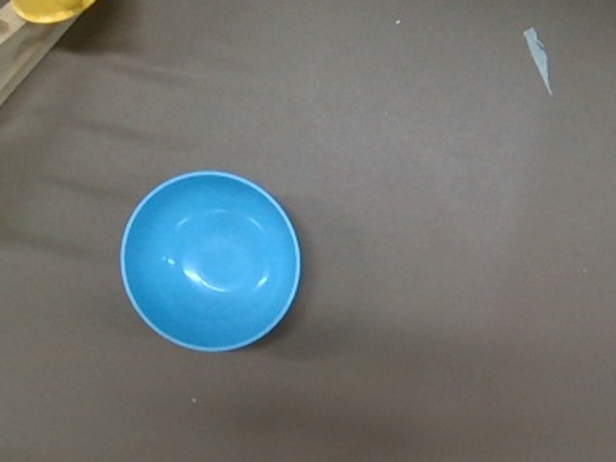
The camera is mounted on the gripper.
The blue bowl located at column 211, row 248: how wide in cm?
13.4 cm
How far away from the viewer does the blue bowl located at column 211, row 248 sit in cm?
50.7 cm
